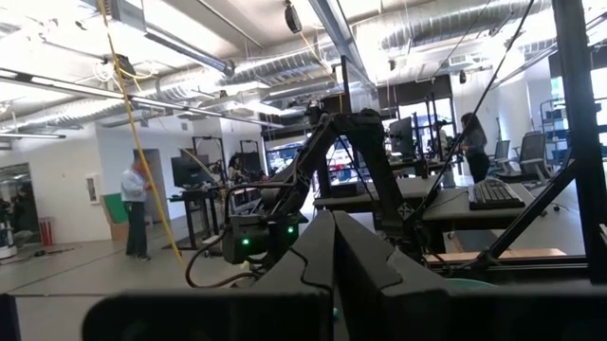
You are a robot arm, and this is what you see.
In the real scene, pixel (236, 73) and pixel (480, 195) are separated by 4.0 metres, point to point.
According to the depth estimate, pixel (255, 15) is 3.6 metres from the camera.
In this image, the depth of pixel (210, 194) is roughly 4.6 metres.
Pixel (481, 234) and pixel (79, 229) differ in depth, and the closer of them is pixel (481, 234).
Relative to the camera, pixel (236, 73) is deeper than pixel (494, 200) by 3.4 metres.
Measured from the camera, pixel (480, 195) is 1.1 metres away.
